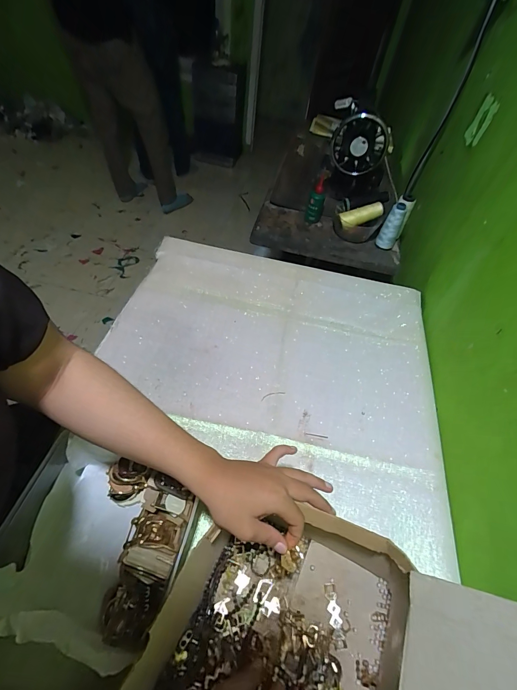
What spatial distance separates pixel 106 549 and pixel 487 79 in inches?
40.07

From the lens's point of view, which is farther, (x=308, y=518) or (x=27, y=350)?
(x=308, y=518)

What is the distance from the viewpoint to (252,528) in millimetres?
319

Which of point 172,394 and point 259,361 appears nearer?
point 172,394

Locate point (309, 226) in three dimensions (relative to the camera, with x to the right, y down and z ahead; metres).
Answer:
(0.138, -0.319, 0.870)

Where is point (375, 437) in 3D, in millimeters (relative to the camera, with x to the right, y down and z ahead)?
(187, 148, 520)

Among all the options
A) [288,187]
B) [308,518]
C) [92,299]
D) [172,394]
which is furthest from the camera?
[92,299]

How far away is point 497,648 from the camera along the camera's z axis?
24.6 centimetres

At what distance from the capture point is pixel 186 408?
0.518 m

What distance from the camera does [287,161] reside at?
1.095 m

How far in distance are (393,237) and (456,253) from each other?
200mm

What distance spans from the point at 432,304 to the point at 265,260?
37.2cm

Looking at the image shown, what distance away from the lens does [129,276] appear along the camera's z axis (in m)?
1.734

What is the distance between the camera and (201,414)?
51.6cm

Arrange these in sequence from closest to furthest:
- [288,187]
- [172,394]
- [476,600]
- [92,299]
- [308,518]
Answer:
[476,600] < [308,518] < [172,394] < [288,187] < [92,299]

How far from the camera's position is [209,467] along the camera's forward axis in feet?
1.087

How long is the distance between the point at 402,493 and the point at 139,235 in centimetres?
195.2

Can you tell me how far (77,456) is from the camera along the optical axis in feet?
1.382

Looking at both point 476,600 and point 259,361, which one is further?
point 259,361

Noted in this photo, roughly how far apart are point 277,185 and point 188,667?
1.030 m

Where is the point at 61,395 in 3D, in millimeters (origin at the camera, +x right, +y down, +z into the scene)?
(-194, 50, 318)

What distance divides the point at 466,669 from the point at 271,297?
0.575 metres

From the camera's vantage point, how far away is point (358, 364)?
60.3cm
